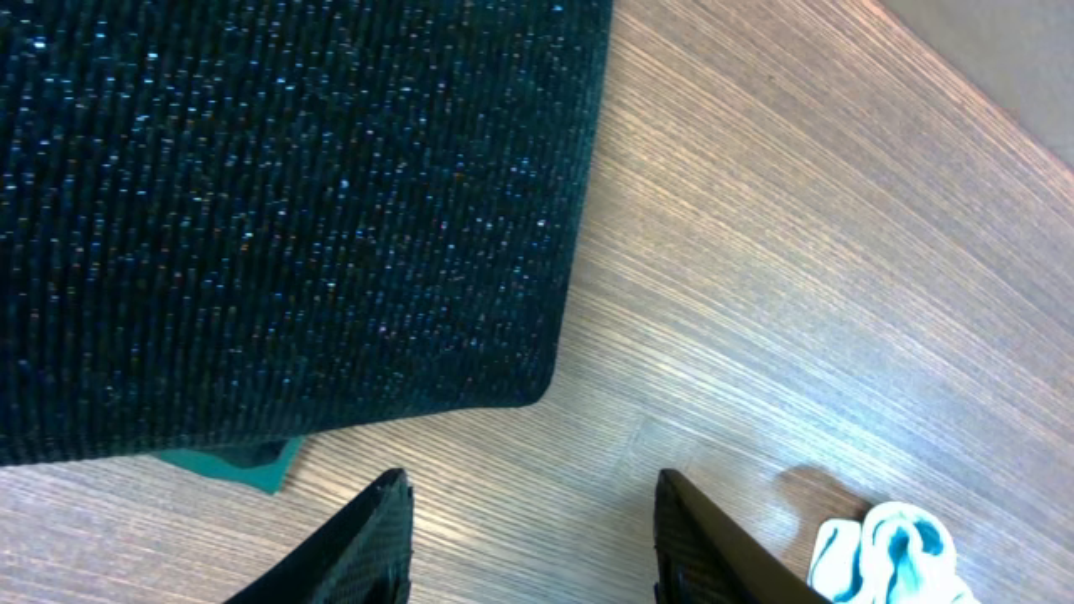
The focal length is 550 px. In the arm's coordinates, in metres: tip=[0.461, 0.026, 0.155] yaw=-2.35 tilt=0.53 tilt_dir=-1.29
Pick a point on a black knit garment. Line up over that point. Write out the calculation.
Black knit garment: at (296, 166)
Spot straight below the gripper: (436, 375)
Offset right in the picture ≈ -0.042 m
Offset up in the picture ≈ 0.060 m
Picture right, in the arm's axes = (cos(yaw), sin(yaw)) = (cos(-2.35), sin(-2.35)) = (-0.703, -0.711)
Picture up, in the arm's axes = (-sin(yaw), cos(yaw)) = (0.711, -0.703)
Move = offset right × picture right + offset up × picture up = -0.042 × (-0.703, -0.711) + 0.060 × (0.711, -0.703) = (0.072, -0.012) m
Goal = tip + move = (0.461, 0.026) + (0.072, -0.012) = (0.533, 0.014) m
Distance to move = √(0.072² + (-0.012)²) = 0.073 m
Lined up before moving (within 0.02 m)? 0.073 ≥ 0.02, so no
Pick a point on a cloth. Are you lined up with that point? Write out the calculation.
Cloth: at (885, 559)
Spot straight below the gripper: (436, 375)
Offset right in the picture ≈ 0.277 m
Offset up in the picture ≈ -0.123 m
Picture right, in the arm's axes = (cos(yaw), sin(yaw)) = (cos(-2.35), sin(-2.35)) = (-0.703, -0.711)
Picture up, in the arm's axes = (-sin(yaw), cos(yaw)) = (0.711, -0.703)
Move = offset right × picture right + offset up × picture up = 0.277 × (-0.703, -0.711) + (-0.123) × (0.711, -0.703) = (-0.282, -0.110) m
Goal = tip + move = (0.461, 0.026) + (-0.282, -0.110) = (0.179, -0.084) m
Distance to move = √((-0.282)² + (-0.110)²) = 0.303 m
Lined up (within 0.02 m)? 0.303 ≥ 0.02, so no
